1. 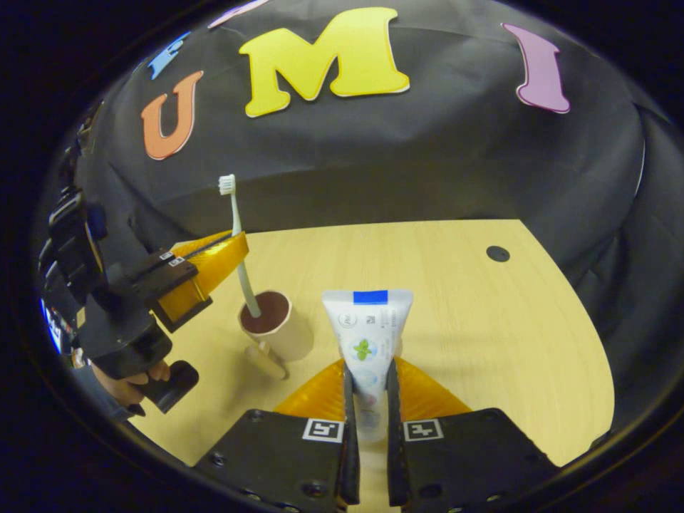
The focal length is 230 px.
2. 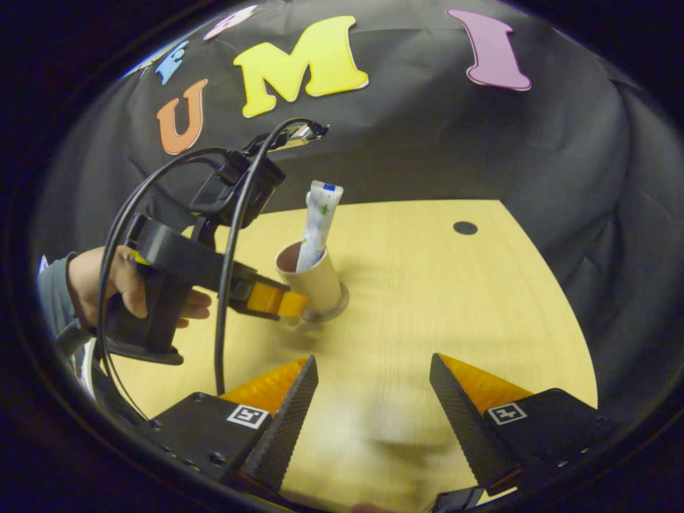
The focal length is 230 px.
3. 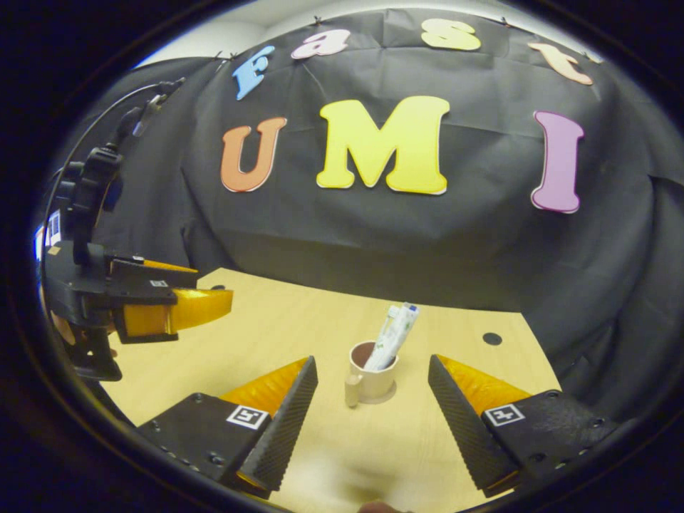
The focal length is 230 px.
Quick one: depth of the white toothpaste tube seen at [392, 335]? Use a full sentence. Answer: In camera coordinates, the white toothpaste tube seen at [392, 335] has a depth of 284 mm.
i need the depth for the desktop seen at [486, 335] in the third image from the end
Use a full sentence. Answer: The desktop seen at [486, 335] in the third image from the end lies at roughly 282 mm from the camera.
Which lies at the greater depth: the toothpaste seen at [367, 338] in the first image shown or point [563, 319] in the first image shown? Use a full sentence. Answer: Seen from the camera, of the toothpaste seen at [367, 338] in the first image shown and point [563, 319] in the first image shown the further one is point [563, 319] in the first image shown.
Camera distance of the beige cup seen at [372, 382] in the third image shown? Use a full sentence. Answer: Measured from the camera, the beige cup seen at [372, 382] in the third image shown is 291 mm away.
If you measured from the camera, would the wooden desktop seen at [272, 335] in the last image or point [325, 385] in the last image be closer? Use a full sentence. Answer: Of the wooden desktop seen at [272, 335] in the last image and point [325, 385] in the last image, nearest the camera position is point [325, 385] in the last image.
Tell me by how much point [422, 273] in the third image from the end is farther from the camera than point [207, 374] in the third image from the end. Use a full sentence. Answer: Seen from the camera, point [422, 273] in the third image from the end lies further off than point [207, 374] in the third image from the end by about 121 mm.
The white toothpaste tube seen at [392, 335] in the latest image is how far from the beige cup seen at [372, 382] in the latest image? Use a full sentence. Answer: A straight line from the beige cup seen at [372, 382] in the latest image to the white toothpaste tube seen at [392, 335] in the latest image would be 98 mm long.
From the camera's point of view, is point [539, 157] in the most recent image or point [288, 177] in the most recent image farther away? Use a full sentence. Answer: Ranking point [288, 177] in the most recent image and point [539, 157] in the most recent image by depth, the farther comes out as point [288, 177] in the most recent image.
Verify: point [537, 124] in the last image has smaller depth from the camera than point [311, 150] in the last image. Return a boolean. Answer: true
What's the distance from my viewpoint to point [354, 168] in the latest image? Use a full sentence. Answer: The distance from the camera to point [354, 168] in the latest image is 575 mm.
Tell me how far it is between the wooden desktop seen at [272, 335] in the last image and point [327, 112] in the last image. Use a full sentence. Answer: The direct distance between the wooden desktop seen at [272, 335] in the last image and point [327, 112] in the last image works out to 702 mm.
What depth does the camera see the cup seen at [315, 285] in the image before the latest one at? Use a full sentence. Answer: The camera is separated from the cup seen at [315, 285] in the image before the latest one by 292 mm.
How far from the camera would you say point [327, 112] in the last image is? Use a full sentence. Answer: Point [327, 112] in the last image sits 557 mm from the camera.
